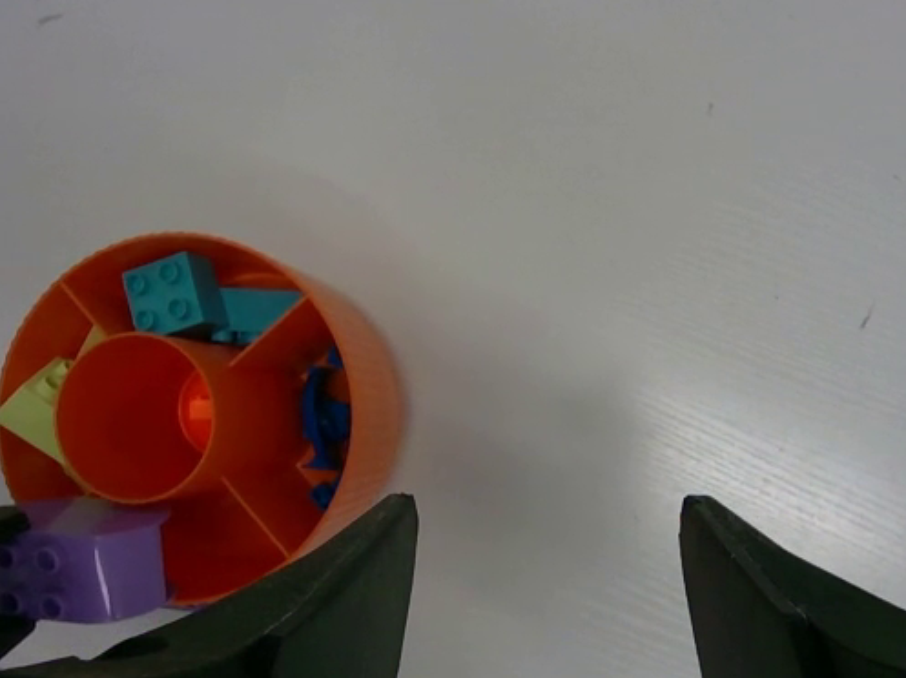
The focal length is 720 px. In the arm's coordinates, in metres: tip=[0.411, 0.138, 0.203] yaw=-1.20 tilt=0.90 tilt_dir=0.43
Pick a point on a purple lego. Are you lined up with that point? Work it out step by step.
Purple lego: at (86, 562)
Going straight down, the gripper lands at: (581, 467)
Error right in the picture ~ -0.158 m
Error up in the picture ~ -0.025 m
Picture right, in the arm's axes = (cos(yaw), sin(yaw)) = (cos(-1.20), sin(-1.20)) = (0.362, -0.932)
Picture up, in the arm's axes = (-sin(yaw), cos(yaw)) = (0.932, 0.362)
Move = error right * picture right + error up * picture up = -0.158 * (0.362, -0.932) + (-0.025) * (0.932, 0.362) = (-0.080, 0.138) m
New position = tip + move = (0.411, 0.138) + (-0.080, 0.138) = (0.331, 0.276) m
Length of the move = sqrt((-0.080)**2 + 0.138**2) = 0.160 m
Lined up (within 0.02 m)? 0.160 >= 0.02, so no
